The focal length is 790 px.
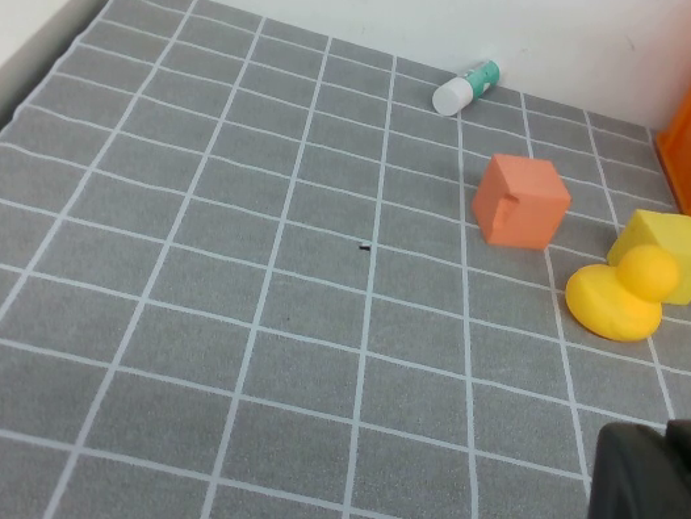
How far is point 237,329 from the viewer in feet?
1.16

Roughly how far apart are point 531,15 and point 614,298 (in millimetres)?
271

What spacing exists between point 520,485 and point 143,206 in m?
0.23

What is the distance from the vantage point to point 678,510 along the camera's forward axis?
8.3 centimetres

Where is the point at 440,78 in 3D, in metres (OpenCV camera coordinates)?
(0.072, -0.137, 0.605)

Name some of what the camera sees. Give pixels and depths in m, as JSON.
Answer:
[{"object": "duck", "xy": [622, 298], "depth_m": 0.400}]

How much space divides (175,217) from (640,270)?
0.23 meters

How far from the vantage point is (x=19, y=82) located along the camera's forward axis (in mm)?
476

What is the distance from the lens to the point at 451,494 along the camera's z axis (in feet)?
1.02

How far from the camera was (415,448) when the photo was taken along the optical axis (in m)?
0.32

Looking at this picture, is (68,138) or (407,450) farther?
(68,138)

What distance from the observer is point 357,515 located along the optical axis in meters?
0.29

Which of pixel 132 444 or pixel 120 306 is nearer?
pixel 132 444

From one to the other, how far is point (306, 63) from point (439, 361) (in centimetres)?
28.5

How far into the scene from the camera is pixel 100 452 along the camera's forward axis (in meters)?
0.29

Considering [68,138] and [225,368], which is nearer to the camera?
[225,368]

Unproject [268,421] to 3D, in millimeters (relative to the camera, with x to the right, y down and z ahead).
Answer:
(-31, 65, 318)

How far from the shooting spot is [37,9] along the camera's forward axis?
0.52 m
